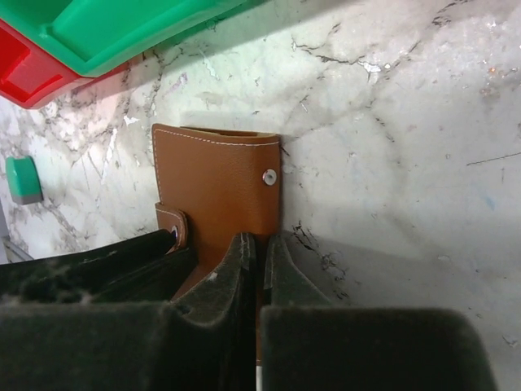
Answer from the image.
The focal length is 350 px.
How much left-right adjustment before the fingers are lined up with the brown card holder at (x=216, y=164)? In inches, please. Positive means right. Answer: -0.8
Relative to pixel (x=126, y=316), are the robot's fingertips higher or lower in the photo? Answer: higher
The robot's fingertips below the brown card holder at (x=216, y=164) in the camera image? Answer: yes
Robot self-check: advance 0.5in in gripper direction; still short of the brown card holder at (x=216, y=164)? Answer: yes
